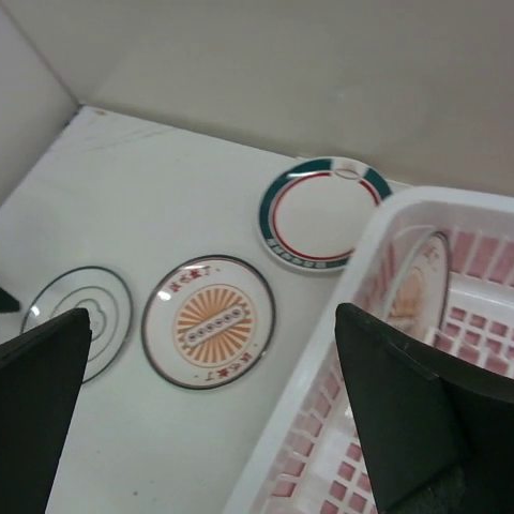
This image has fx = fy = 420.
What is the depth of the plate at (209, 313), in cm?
55.4
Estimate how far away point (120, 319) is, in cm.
58.4
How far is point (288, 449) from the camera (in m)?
0.335
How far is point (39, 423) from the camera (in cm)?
10.8
